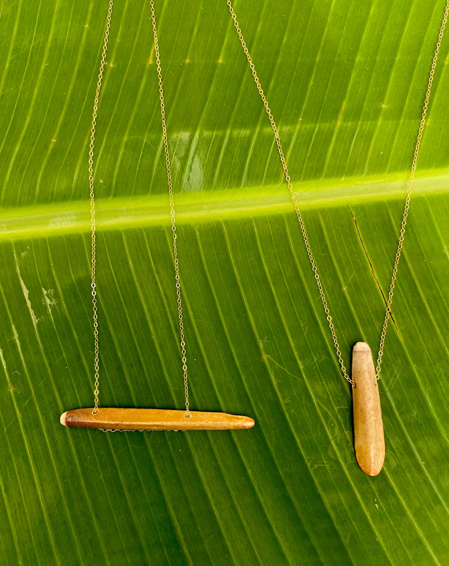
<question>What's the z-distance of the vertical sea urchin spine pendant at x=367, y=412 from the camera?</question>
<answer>0.180 metres</answer>
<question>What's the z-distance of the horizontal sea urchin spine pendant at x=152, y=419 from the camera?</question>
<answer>0.179 metres</answer>
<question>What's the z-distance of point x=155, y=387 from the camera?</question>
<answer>0.184 metres</answer>
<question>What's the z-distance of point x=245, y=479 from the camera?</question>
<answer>0.181 metres</answer>
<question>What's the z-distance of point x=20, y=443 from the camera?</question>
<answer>0.182 metres</answer>
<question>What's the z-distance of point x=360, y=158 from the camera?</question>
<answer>0.186 metres</answer>
